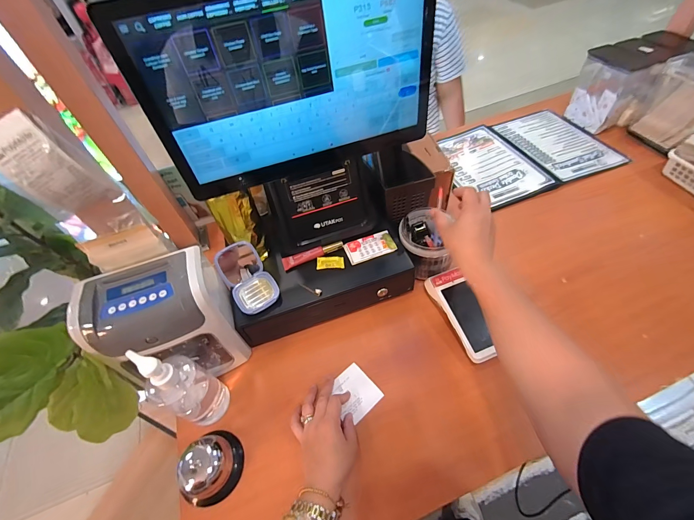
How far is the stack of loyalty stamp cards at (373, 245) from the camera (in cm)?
60.8
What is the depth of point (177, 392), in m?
0.44
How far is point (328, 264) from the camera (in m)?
0.59
